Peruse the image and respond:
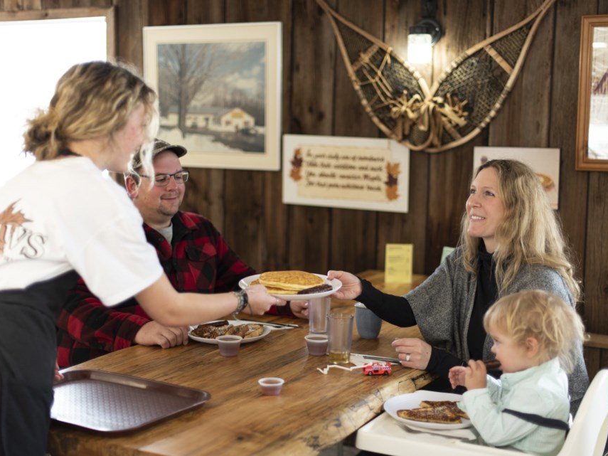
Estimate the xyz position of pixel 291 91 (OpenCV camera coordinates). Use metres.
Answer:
(-0.06, -0.64, 3.73)

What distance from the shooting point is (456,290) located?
241 cm

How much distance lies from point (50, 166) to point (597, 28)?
2.30 m

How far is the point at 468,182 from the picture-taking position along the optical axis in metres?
3.37

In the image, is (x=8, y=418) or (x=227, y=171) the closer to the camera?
(x=8, y=418)

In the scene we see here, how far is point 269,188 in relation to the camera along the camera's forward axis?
3845mm

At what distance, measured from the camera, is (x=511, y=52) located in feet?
10.6

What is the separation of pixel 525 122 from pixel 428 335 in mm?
1260

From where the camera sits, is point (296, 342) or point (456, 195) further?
point (456, 195)

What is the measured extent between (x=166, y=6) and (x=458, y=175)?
1724 millimetres

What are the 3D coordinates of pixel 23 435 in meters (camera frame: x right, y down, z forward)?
(-0.55, 0.40, 1.56)

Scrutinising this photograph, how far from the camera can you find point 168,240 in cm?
279

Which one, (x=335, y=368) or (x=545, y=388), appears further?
(x=335, y=368)

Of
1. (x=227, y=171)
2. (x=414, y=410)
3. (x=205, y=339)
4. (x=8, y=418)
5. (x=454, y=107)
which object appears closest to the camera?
(x=8, y=418)

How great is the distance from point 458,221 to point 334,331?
1.46 meters

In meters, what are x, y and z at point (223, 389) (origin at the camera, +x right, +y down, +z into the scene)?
(-0.19, 0.38, 1.89)

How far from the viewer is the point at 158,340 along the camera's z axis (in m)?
2.25

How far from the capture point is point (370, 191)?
3592 millimetres

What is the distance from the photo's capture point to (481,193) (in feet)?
7.78

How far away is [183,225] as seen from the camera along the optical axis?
110 inches

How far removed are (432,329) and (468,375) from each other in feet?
2.03

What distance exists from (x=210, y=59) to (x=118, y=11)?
0.61 meters

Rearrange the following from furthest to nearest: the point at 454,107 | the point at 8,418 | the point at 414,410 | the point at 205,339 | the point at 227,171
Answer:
the point at 227,171 → the point at 454,107 → the point at 205,339 → the point at 414,410 → the point at 8,418
